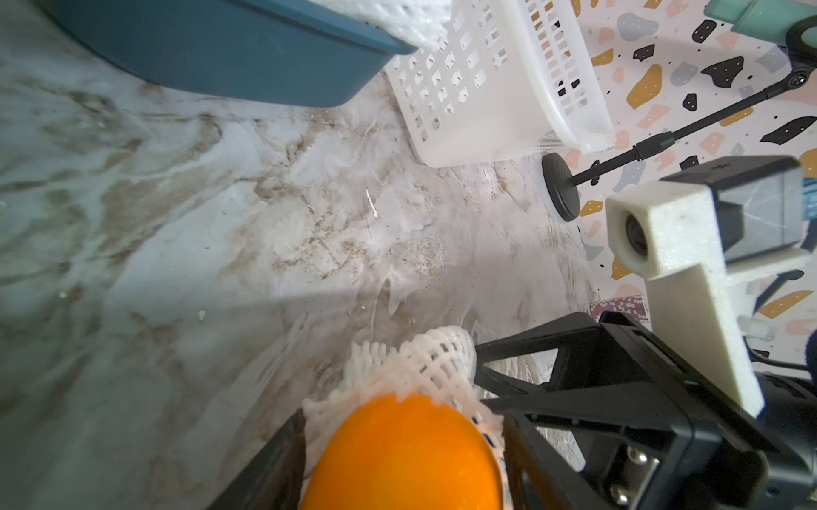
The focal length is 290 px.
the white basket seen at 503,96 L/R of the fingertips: right
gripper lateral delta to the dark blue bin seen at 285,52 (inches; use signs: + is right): -1.8
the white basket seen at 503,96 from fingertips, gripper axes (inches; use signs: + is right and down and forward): [2.0, -3.7, 4.2]
